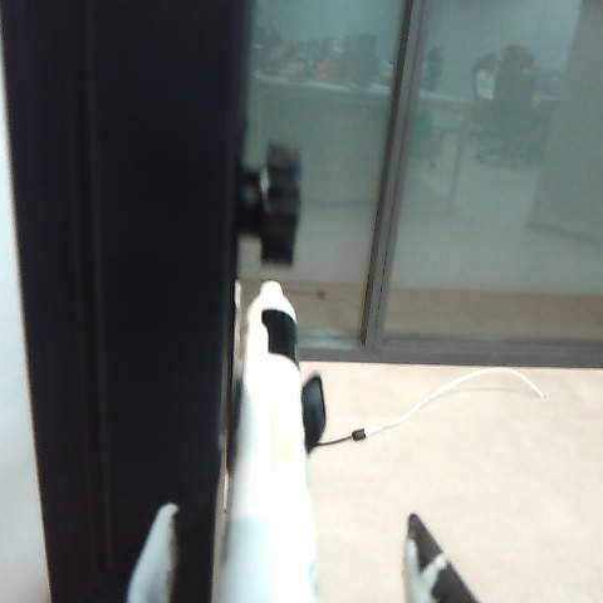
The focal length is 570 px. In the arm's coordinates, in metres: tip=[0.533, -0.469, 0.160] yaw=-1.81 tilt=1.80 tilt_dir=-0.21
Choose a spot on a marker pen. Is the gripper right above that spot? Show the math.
Marker pen: pixel (271, 478)
Spot straight below the gripper: (293, 521)
Gap right in the picture ~ -0.005 m
Gap up in the picture ~ 0.006 m
Picture right, in the arm's axes = (cos(yaw), sin(yaw)) = (cos(-1.81), sin(-1.81)) = (-0.237, -0.972)
Picture up, in the arm's axes = (-sin(yaw), cos(yaw)) = (0.972, -0.237)
Move = gap right * picture right + gap up * picture up = -0.005 * (-0.237, -0.972) + 0.006 * (0.972, -0.237) = (0.007, 0.003) m
New position = tip + move = (0.533, -0.469) + (0.007, 0.003) = (0.540, -0.466) m
Distance to move = sqrt(0.007**2 + 0.003**2) = 0.008 m
Lined up (within 0.02 m)? 0.008 < 0.02, so yes
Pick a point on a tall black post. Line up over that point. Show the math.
Tall black post: pixel (127, 288)
Spot straight below the gripper: (293, 521)
Gap right in the picture ~ -0.028 m
Gap up in the picture ~ 0.002 m
Picture right, in the arm's axes = (cos(yaw), sin(yaw)) = (cos(-1.81), sin(-1.81)) = (-0.237, -0.972)
Picture up, in the arm's axes = (-sin(yaw), cos(yaw)) = (0.972, -0.237)
Move = gap right * picture right + gap up * picture up = -0.028 * (-0.237, -0.972) + 0.002 * (0.972, -0.237) = (0.009, 0.027) m
New position = tip + move = (0.533, -0.469) + (0.009, 0.027) = (0.542, -0.442) m
Distance to move = sqrt(0.009**2 + 0.027**2) = 0.028 m
Already lined up (within 0.02 m)? 0.028 >= 0.02, so no
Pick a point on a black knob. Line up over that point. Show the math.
Black knob: pixel (271, 216)
Spot straight below the gripper: (293, 521)
Gap right in the picture ~ -0.009 m
Gap up in the picture ~ 0.012 m
Picture right, in the arm's axes = (cos(yaw), sin(yaw)) = (cos(-1.81), sin(-1.81)) = (-0.237, -0.972)
Picture up, in the arm's axes = (-sin(yaw), cos(yaw)) = (0.972, -0.237)
Move = gap right * picture right + gap up * picture up = -0.009 * (-0.237, -0.972) + 0.012 * (0.972, -0.237) = (0.014, 0.006) m
New position = tip + move = (0.533, -0.469) + (0.014, 0.006) = (0.547, -0.463) m
Distance to move = sqrt(0.014**2 + 0.006**2) = 0.015 m
Already lined up (within 0.02 m)? 0.015 < 0.02, so yes
